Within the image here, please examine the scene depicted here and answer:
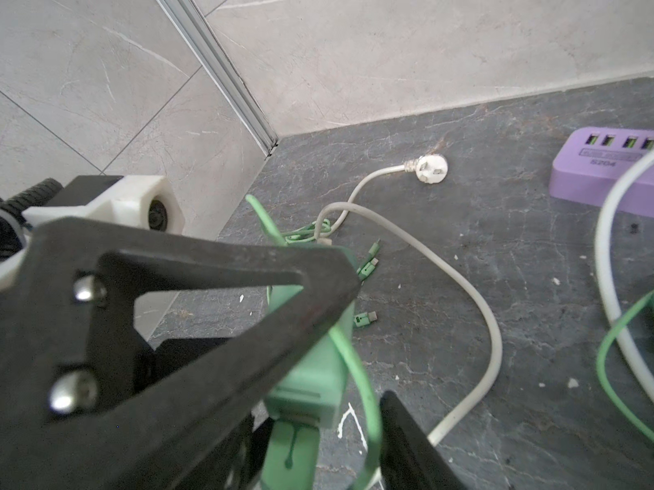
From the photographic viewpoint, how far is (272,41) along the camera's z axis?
452 millimetres

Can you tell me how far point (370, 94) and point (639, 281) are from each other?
1.266 feet

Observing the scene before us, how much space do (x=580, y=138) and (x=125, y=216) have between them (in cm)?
33.1

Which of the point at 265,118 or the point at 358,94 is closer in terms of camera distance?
the point at 358,94

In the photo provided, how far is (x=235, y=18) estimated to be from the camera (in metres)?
0.449

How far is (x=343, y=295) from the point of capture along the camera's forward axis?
0.232 ft

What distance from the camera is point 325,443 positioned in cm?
22.8

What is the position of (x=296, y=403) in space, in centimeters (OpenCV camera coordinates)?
(-0.9, 4.2, 7.8)

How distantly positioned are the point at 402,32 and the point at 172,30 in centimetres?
38.7

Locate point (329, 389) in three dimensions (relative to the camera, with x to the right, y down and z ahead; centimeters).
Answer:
(0.0, 3.6, 7.4)

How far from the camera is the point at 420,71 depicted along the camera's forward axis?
1.288 ft

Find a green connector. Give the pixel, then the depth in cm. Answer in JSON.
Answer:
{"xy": [292, 449], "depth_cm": 7.7}

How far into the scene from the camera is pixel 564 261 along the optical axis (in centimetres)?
22.3

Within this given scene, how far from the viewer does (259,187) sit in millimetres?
518

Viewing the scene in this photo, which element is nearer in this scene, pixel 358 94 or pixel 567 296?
pixel 567 296

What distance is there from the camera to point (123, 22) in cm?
41.2

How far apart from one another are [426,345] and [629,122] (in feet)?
0.867

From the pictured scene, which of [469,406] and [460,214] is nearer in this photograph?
[469,406]
